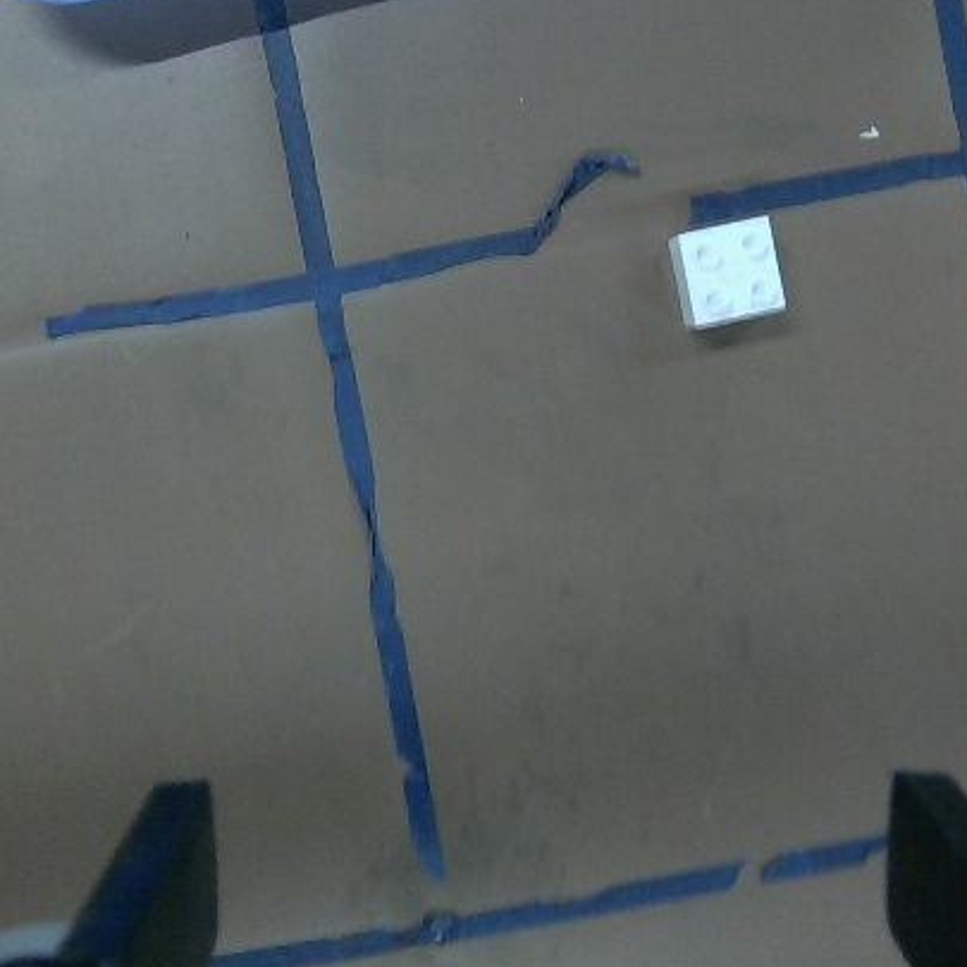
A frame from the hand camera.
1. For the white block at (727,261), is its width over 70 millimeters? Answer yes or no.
No
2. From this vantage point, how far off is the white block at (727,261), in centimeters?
37.7 centimeters
